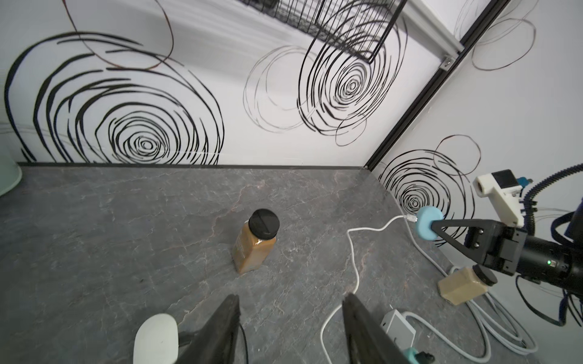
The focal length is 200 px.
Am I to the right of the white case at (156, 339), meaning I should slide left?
yep
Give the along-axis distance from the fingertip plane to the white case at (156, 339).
approximately 0.063 m
